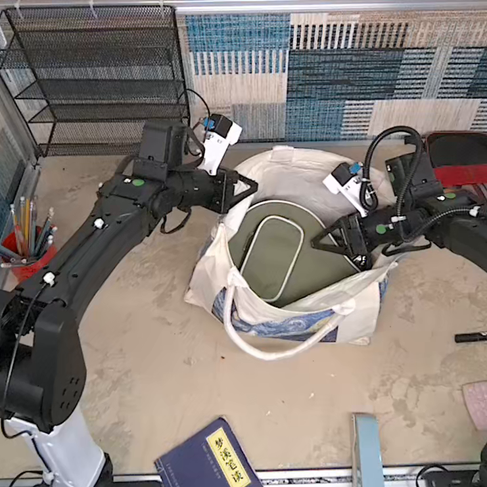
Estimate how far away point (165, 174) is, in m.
0.681
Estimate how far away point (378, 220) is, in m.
0.777
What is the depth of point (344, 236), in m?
0.791
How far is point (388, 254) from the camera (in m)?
0.782
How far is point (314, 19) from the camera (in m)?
1.016
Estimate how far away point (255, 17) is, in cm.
100.9
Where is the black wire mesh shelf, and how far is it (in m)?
(111, 72), 1.117 m
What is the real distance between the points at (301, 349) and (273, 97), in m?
0.611
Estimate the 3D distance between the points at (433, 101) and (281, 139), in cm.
37.4
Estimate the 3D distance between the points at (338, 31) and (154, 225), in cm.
61.8
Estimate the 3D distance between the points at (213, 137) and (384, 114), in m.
0.602
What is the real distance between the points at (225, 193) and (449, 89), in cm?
69.5
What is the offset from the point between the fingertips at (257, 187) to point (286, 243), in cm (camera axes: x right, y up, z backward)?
4.9, -9.4, 0.3
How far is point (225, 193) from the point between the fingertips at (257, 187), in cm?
10.8
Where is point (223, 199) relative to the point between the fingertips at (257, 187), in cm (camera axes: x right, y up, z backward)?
-5.1, -1.9, 9.5
